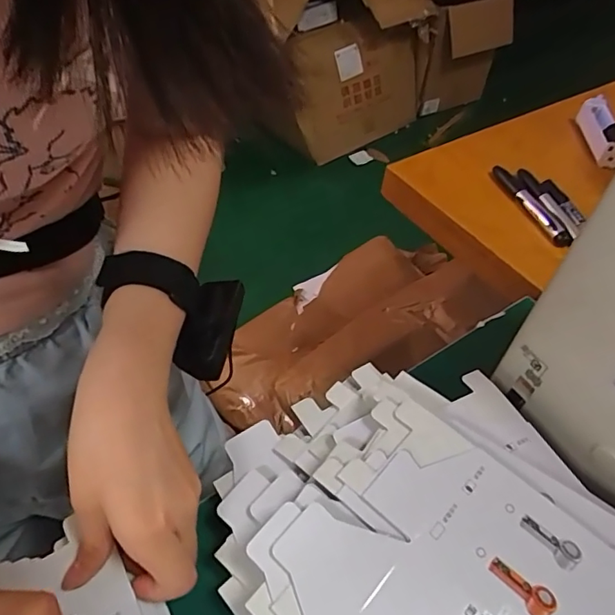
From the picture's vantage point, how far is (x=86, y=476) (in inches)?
10.34

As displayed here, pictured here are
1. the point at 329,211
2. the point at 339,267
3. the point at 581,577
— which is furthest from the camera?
the point at 329,211

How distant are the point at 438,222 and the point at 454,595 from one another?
398 mm

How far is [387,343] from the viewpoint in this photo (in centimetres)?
98.7

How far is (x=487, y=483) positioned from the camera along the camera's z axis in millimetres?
280

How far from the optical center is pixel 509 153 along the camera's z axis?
2.157ft

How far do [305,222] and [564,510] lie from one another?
1.860 metres

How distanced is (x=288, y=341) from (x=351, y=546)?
0.898m

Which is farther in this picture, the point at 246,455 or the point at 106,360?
the point at 246,455

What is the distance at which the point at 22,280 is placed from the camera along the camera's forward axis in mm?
309

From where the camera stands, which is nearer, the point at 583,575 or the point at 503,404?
the point at 583,575

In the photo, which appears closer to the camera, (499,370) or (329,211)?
(499,370)

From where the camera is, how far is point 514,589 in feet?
0.817

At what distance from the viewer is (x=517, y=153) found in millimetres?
656

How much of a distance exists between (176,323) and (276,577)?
15.4 centimetres

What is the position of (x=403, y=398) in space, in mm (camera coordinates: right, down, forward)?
(60, 57, 321)

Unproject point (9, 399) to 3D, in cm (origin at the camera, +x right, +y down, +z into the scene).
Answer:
(-18.7, 5.8, 32.2)

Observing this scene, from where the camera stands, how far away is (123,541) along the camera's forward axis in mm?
251

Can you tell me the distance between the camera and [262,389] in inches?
43.01

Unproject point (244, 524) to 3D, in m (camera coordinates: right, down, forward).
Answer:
(-0.037, 0.128, 0.302)

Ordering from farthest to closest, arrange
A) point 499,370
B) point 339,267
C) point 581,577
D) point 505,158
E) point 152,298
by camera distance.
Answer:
point 339,267 > point 505,158 > point 499,370 > point 152,298 > point 581,577

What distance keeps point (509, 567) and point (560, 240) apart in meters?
0.367

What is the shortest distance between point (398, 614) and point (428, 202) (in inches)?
16.72
